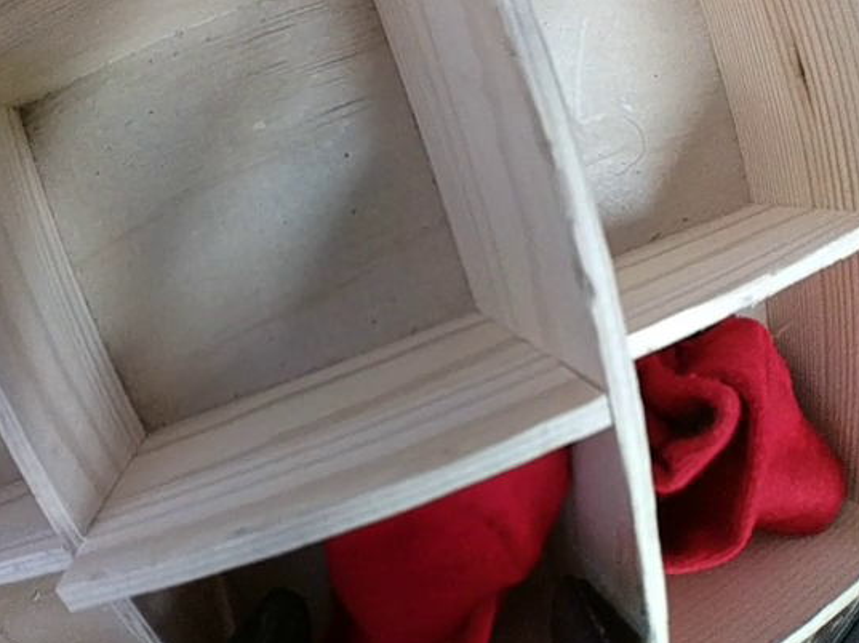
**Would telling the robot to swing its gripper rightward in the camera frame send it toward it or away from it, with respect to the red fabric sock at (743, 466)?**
toward it

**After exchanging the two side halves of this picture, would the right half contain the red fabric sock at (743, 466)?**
no

